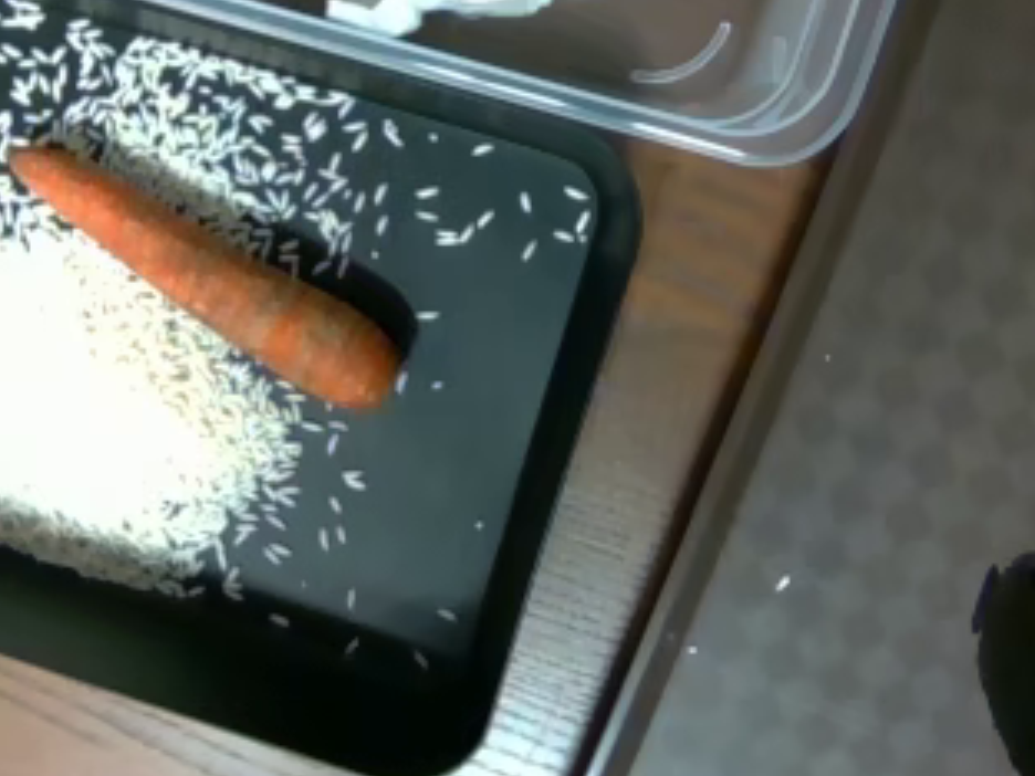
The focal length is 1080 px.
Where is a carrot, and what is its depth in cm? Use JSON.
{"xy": [280, 320], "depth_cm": 30.1}
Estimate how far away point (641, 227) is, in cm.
31.6
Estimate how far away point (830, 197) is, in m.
0.309
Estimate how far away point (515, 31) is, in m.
0.315
